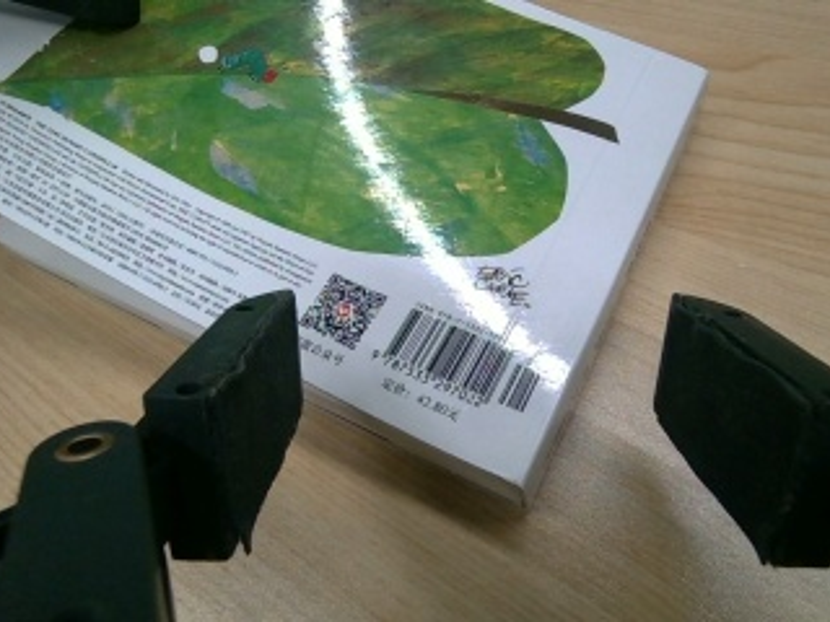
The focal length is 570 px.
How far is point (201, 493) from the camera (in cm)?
7.0
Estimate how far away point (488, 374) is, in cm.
11.5
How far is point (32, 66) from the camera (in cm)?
15.9
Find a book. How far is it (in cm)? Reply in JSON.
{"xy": [398, 159], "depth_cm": 13.4}
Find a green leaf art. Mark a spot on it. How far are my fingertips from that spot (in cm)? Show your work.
Where the fingertips would meet: at (476, 343), depth ≈ 11.2 cm
Green leaf art: at (346, 112), depth ≈ 14.3 cm
Forward = object depth - fingertip depth = 14.3 - 11.2 = 3.1 cm
Right of the fingertips ≈ -3.1 cm
Down from the fingertips ≈ -5.7 cm
Straight-line distance = sqrt(forward^2 + right^2 + down^2) = sqrt(3.1^2 + (-3.1)^2 + (-5.7)^2) = 7.2 cm
